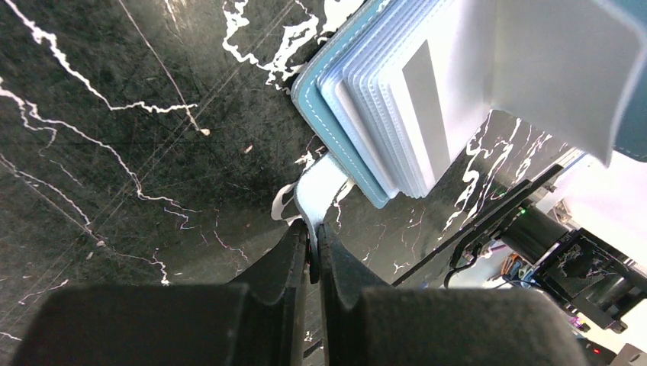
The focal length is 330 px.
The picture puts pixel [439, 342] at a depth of 3.0 cm.
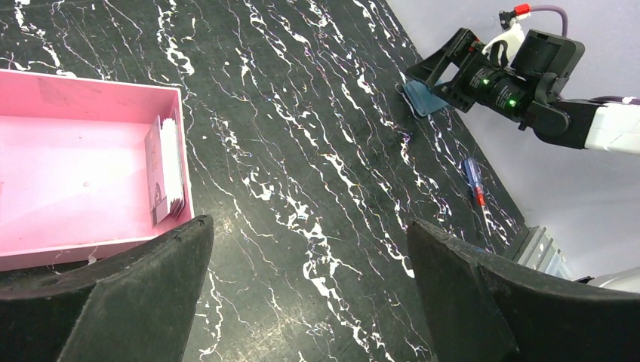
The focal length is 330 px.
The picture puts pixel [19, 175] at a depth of 28.8 cm.
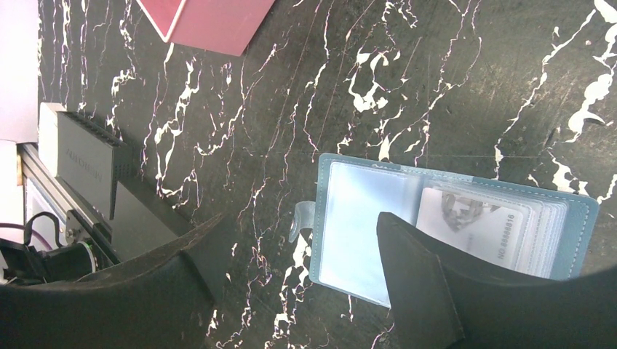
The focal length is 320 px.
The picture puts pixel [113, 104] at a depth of 40.8 cm.
